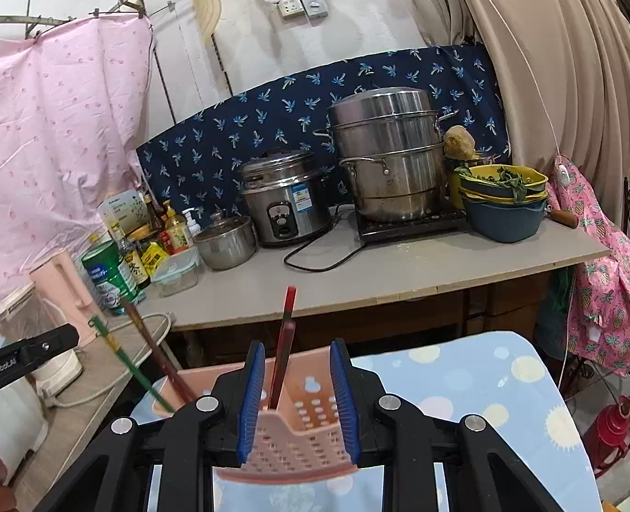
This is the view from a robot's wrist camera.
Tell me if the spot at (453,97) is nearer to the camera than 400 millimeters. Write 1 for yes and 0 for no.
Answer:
0
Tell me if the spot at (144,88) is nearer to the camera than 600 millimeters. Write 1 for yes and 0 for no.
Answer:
0
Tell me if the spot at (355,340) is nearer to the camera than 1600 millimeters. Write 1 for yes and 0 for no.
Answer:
1
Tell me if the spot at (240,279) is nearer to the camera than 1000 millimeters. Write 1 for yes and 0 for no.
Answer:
1
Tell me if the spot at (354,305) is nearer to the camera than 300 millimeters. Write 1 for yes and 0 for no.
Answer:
0
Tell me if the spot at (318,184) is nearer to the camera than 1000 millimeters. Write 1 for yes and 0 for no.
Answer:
1
